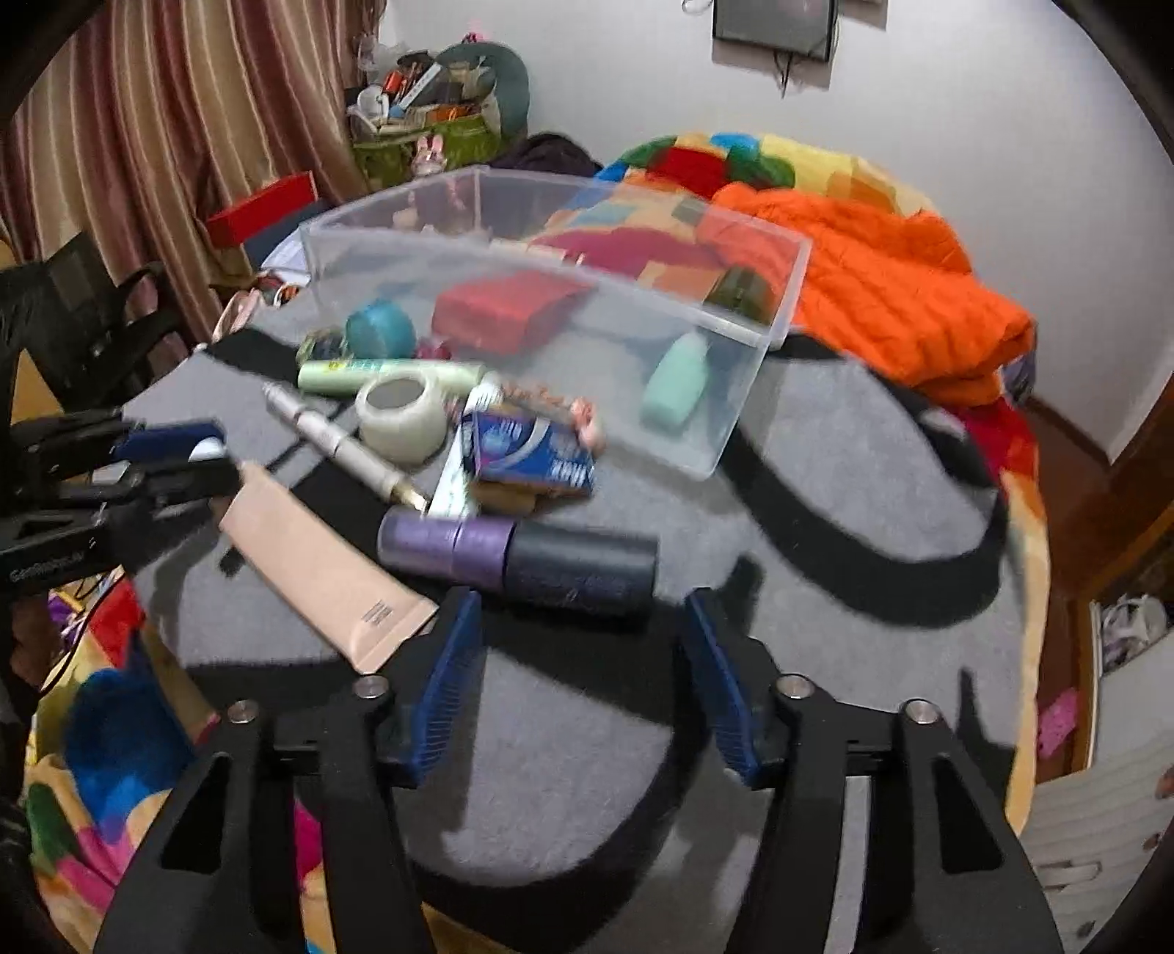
Question: Suppose the orange jacket at pixel x=881, y=294 is moved to where the mint bottle at pixel x=676, y=382 now sits. Which way does it go in the image, right or left?
Answer: left

Question: After turning this image 90 degrees to the right, is the orange jacket at pixel x=881, y=294 in the top or bottom half?
Answer: bottom

Question: To make 'the orange jacket at pixel x=881, y=294 is ___ the camera than the mint bottle at pixel x=676, y=382' false, which would you put in the blank, farther from or closer to?
Answer: closer to

Question: In a depth map coloured red for near and blue for far, would the mint bottle at pixel x=676, y=382 be redder than the orange jacket at pixel x=881, y=294?
Answer: yes

Question: Moving your eyes downward from the top of the picture, which do you hit first: the orange jacket at pixel x=881, y=294 or the purple bottle at pixel x=514, y=562?
Answer: the orange jacket

